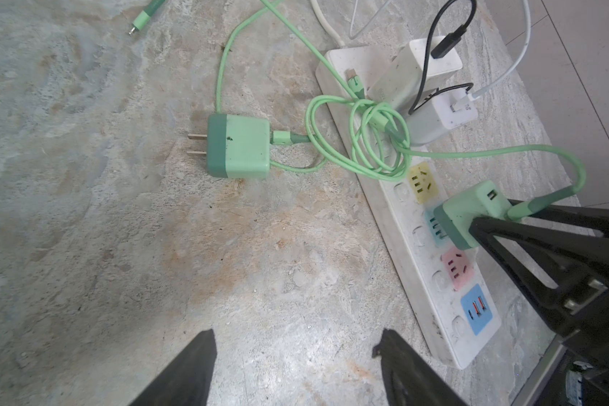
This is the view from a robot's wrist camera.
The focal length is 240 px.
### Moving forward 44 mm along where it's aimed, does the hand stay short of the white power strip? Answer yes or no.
yes

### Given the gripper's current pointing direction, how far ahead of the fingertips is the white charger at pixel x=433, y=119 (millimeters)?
approx. 162 mm

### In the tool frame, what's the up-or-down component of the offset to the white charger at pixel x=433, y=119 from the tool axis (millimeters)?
50 mm up

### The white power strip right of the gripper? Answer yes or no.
yes

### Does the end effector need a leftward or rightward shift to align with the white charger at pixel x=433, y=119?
right

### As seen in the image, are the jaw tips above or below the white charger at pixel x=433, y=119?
below

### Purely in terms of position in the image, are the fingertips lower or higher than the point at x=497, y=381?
higher

